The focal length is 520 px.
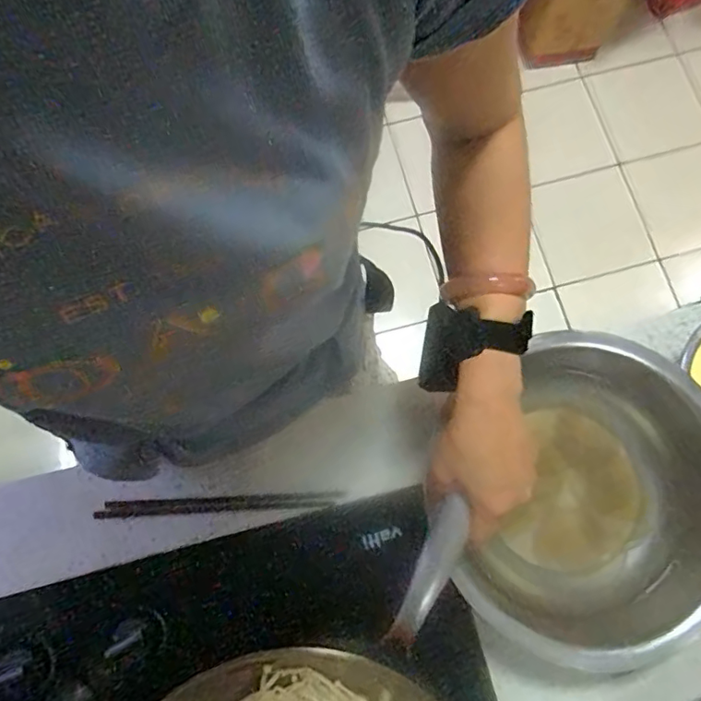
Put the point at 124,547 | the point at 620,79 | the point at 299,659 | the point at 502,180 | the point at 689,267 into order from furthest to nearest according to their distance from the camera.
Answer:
the point at 620,79 → the point at 689,267 → the point at 124,547 → the point at 299,659 → the point at 502,180

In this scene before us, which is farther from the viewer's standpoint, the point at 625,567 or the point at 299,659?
the point at 625,567

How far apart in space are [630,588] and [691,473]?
0.120m

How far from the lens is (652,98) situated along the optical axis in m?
1.607

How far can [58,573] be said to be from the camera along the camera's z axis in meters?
0.516

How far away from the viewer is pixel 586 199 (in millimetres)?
1513

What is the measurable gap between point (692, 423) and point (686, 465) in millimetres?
39

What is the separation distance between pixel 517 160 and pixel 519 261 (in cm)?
7.0

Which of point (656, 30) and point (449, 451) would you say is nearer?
point (449, 451)

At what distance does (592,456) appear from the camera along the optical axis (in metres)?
0.524

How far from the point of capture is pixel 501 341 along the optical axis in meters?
0.366

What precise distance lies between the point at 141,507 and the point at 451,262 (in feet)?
1.297

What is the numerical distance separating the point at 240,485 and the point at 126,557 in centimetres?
12.9

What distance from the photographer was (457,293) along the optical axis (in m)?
0.393

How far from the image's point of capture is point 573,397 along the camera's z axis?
0.532 meters

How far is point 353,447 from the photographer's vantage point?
0.551m

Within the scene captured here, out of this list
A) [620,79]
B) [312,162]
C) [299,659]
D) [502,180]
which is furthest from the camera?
[620,79]

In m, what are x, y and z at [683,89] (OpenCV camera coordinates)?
(0.968, -0.759, 1.523)

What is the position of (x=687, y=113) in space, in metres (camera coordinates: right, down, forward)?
(0.987, -0.692, 1.531)

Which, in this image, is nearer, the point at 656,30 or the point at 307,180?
the point at 307,180

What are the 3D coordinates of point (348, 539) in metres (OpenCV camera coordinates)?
(-0.002, 0.189, 0.523)

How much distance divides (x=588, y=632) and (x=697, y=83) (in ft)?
5.535

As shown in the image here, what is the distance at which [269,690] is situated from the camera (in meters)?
0.419
